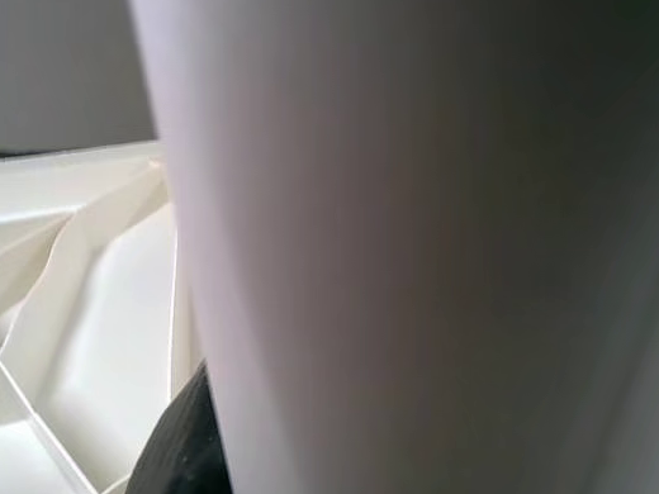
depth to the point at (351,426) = 53 mm
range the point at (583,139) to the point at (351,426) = 35 mm
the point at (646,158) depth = 44 mm
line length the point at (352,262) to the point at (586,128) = 23 mm
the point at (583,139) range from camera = 42 mm
